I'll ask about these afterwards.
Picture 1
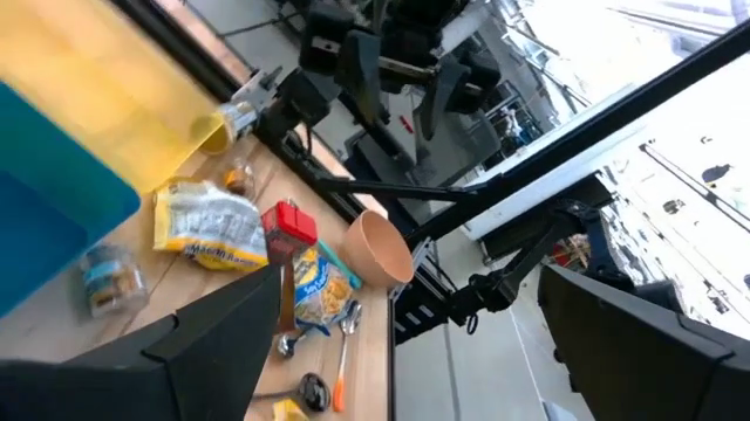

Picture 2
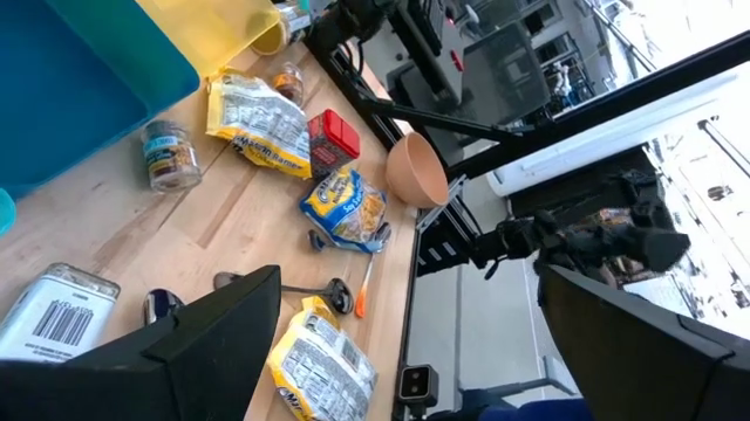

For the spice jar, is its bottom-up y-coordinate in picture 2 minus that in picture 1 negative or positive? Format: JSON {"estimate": "positive"}
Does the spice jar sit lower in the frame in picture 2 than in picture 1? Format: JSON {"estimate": "no"}
